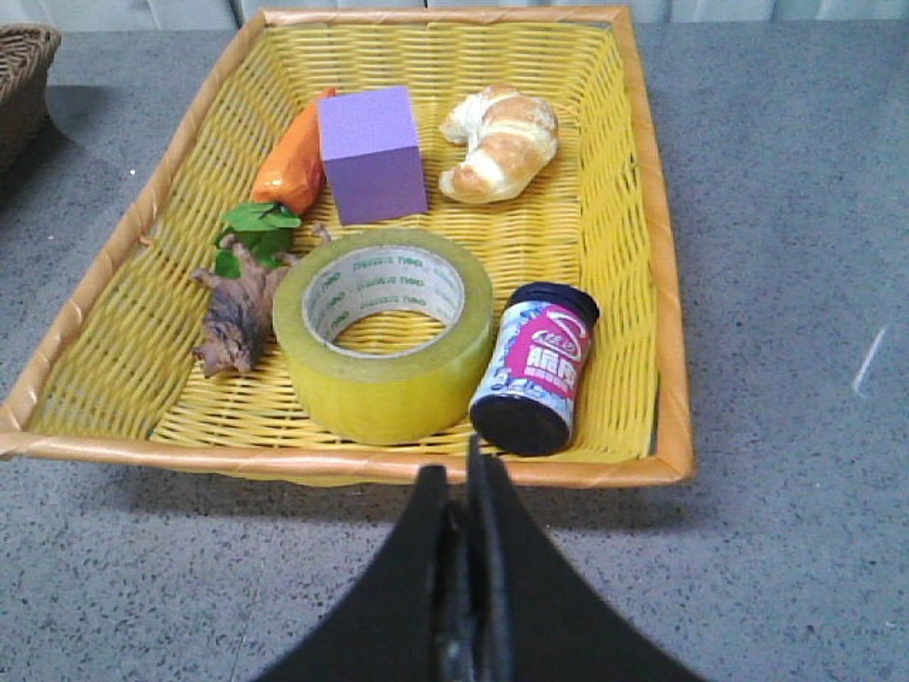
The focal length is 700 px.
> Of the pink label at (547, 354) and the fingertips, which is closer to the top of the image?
The pink label at (547, 354).
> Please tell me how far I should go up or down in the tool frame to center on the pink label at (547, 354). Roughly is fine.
6 centimetres down.
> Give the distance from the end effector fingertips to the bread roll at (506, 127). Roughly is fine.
38 centimetres.
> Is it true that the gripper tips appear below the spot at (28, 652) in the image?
No.
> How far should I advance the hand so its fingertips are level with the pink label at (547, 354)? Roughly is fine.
20 centimetres.
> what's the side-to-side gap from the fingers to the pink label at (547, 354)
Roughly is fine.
4 centimetres right.
